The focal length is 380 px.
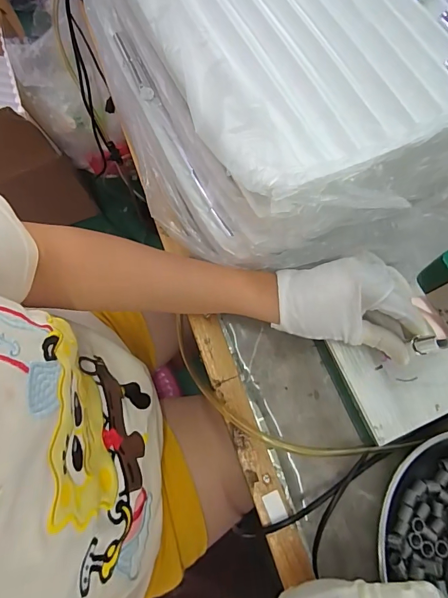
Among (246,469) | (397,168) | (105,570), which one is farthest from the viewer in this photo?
(246,469)

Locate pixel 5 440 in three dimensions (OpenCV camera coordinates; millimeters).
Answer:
(-119, 73, 228)

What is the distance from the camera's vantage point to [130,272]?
37.8cm

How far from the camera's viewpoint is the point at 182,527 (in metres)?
0.50

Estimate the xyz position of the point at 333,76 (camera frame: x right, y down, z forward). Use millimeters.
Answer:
(97, -199, 311)

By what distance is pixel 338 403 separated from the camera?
42.0cm

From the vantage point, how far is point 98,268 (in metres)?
0.38

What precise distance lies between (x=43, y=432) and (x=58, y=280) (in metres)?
0.16

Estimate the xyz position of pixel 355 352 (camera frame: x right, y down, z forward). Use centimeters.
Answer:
(12.8, 4.6, 38.3)

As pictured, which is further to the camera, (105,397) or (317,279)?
(105,397)

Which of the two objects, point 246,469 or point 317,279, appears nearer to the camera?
point 317,279

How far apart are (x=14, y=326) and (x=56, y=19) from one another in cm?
68.0

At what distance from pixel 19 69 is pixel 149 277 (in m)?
0.66

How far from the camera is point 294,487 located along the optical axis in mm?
404

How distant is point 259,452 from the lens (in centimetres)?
39.2

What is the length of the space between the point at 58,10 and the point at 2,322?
2.194 feet

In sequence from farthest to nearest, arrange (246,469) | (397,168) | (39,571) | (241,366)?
(241,366), (246,469), (397,168), (39,571)

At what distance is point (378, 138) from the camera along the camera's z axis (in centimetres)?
28.6

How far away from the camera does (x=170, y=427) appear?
52.7cm

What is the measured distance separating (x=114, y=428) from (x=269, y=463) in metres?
0.15

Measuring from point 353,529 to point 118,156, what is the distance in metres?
0.76

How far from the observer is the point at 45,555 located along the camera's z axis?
0.831 feet

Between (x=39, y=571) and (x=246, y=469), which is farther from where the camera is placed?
(x=246, y=469)
